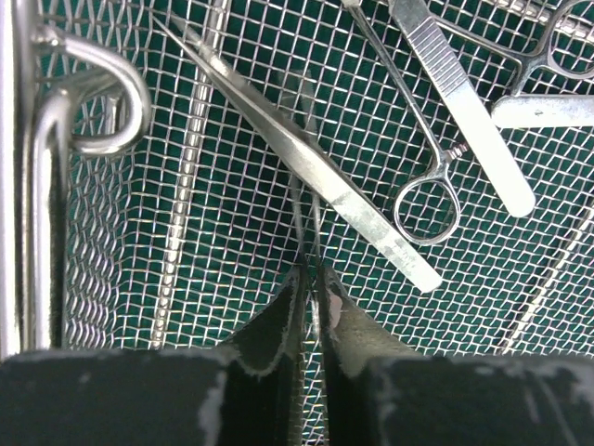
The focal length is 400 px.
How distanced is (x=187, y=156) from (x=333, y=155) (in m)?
0.047

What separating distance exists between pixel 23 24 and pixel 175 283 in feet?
0.349

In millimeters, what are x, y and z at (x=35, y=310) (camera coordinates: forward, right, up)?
(73, -46, -15)

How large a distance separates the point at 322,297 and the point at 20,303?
66 mm

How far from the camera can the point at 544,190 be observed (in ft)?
0.483

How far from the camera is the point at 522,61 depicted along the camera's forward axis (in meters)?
0.120

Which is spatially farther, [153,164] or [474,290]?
[474,290]

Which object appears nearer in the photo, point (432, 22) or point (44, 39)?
point (44, 39)

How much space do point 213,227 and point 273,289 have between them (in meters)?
0.034

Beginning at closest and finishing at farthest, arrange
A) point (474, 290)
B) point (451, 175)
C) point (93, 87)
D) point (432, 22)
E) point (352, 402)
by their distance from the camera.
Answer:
point (352, 402) < point (93, 87) < point (432, 22) < point (451, 175) < point (474, 290)

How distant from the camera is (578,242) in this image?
0.523ft

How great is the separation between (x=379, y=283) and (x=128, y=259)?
0.308ft

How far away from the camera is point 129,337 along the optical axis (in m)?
0.158

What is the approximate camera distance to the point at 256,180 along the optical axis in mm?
134

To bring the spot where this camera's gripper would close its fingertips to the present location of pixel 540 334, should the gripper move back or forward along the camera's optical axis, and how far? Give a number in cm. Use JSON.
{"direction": "forward", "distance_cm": 3.3}

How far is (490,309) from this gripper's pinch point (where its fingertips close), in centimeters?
8.4

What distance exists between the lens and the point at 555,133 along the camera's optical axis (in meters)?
0.138

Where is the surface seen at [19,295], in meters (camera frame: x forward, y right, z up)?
(0.071, -0.048, -0.012)

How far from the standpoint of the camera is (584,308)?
0.178 metres

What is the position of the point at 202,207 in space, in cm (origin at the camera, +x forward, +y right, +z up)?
(13.7, -3.2, 0.5)

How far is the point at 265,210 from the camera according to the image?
0.140 m

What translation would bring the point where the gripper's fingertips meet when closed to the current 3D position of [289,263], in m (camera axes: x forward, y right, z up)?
(0.002, -0.009, 0.004)

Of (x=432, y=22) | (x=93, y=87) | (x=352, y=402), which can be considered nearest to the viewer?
(x=352, y=402)

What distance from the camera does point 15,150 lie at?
0.060 metres

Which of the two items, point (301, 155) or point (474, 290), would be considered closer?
point (301, 155)

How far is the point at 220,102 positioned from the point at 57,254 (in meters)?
0.071

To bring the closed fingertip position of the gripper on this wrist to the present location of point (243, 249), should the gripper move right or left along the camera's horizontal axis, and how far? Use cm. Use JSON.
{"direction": "left", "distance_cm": 2.5}
